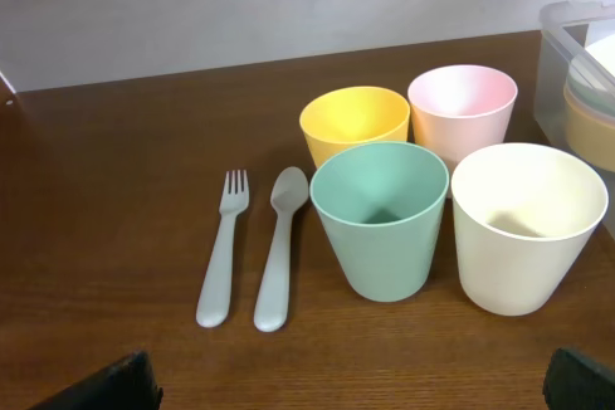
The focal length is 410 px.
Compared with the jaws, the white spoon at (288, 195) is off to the left.
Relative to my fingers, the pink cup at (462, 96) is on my right.
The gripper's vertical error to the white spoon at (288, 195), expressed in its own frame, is 5.8cm down.
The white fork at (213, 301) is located 21.4cm from the end effector's fingertips.
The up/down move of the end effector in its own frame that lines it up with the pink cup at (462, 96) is 2.4cm up.
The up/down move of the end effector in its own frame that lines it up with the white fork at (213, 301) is 9.9cm down.
